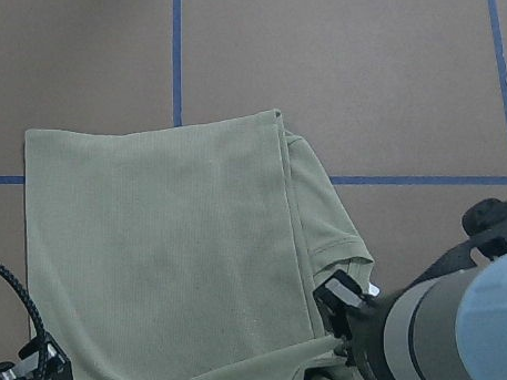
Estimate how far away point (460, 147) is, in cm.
91.9
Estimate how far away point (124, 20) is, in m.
0.979
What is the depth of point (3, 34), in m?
0.973
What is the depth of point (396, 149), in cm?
91.9
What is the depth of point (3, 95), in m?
0.935
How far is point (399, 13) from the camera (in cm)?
98.5
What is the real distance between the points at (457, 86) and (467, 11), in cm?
11.6
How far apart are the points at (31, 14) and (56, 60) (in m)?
0.078
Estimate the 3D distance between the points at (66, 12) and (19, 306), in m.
0.390
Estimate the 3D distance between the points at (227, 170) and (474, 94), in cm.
32.0
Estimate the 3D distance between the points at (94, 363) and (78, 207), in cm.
18.5
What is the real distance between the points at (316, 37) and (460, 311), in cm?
70.2
